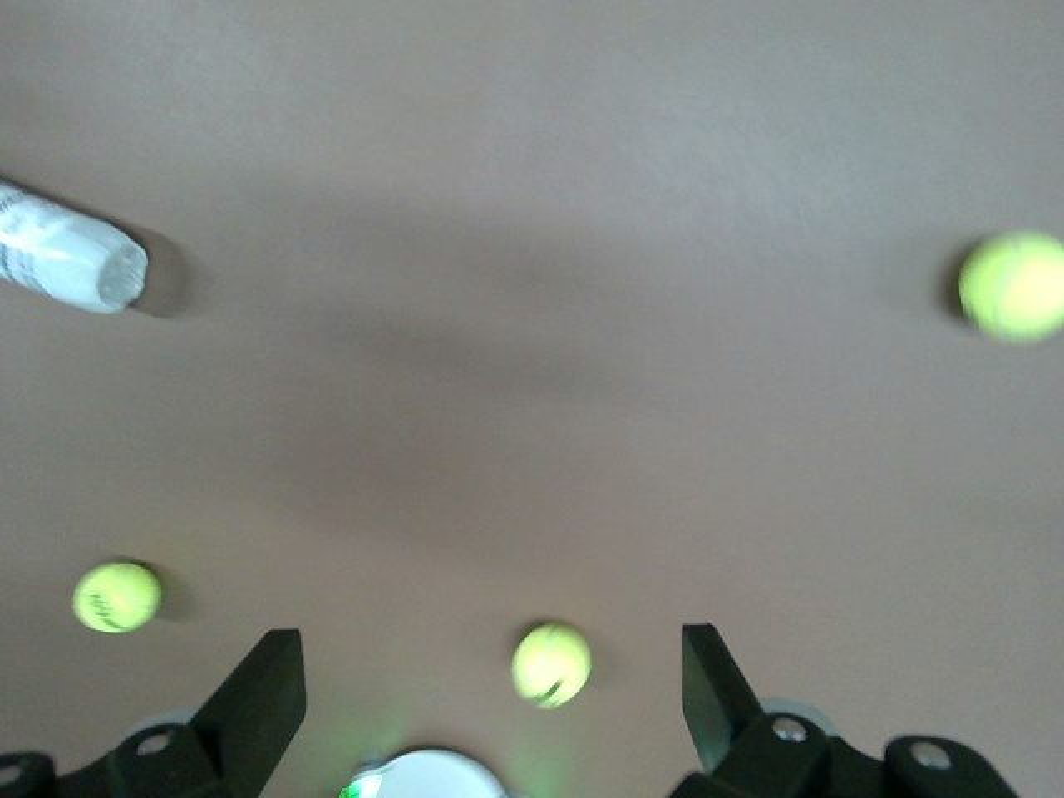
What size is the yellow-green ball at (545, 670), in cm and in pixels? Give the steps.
Physical size ≈ 7.7 cm
Edges: (521, 695), (581, 635)
Size in pixels = √((581 - 521)² + (695 - 635)²) = 85 px
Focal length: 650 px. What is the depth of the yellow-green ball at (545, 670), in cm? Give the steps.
Depth = focal length · physical size / size in pixels = 650 · 7.7 / 85 = 58.9 cm
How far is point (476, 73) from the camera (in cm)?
48.0
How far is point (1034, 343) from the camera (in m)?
0.49
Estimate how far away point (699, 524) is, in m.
0.57
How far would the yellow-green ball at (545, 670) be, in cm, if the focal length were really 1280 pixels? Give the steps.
Depth = focal length · physical size / size in pixels = 1280 · 7.7 / 85 = 116.0 cm
